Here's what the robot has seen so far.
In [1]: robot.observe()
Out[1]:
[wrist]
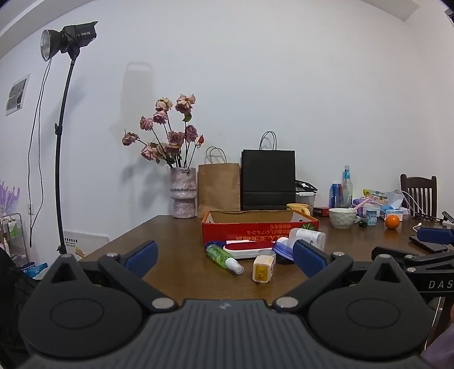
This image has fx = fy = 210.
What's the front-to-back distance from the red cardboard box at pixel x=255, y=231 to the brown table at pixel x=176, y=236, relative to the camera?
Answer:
~4.7 in.
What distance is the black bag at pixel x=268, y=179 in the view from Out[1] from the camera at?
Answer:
~38.6 in.
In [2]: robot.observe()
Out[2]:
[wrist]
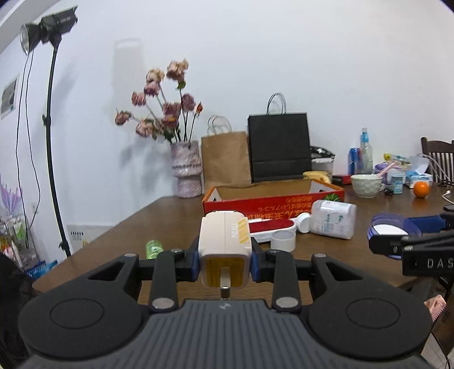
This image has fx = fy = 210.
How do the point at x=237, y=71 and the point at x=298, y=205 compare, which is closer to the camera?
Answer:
The point at x=298, y=205.
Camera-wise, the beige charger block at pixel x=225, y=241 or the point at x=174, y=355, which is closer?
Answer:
The point at x=174, y=355.
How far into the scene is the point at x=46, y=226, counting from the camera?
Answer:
~44.7 in.
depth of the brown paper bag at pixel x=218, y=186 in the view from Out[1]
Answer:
~40.6 in.
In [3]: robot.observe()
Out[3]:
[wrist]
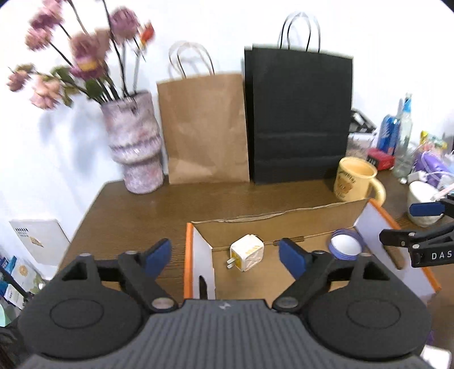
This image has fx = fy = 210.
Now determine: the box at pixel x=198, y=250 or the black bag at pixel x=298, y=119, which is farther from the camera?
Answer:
The black bag.
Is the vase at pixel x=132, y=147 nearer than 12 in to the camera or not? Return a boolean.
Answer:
False
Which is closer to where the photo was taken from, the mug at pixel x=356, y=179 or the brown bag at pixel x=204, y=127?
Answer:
The mug.
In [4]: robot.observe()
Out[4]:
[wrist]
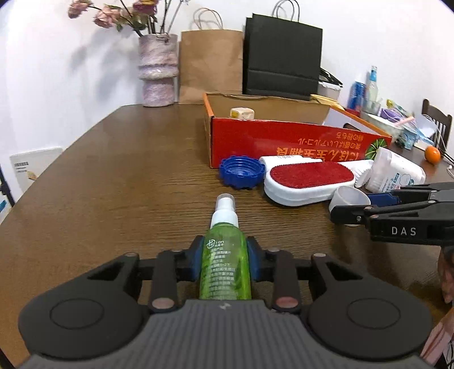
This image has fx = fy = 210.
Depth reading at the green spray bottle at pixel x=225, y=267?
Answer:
~4.3 in.
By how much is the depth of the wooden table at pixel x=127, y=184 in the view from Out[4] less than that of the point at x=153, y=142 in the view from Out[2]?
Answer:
29.4 in.
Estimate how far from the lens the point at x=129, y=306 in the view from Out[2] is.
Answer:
~2.1 in.
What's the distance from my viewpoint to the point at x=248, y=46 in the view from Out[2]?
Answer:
~34.4 in.
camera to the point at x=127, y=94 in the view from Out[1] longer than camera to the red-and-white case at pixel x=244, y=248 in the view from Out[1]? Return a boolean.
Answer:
True
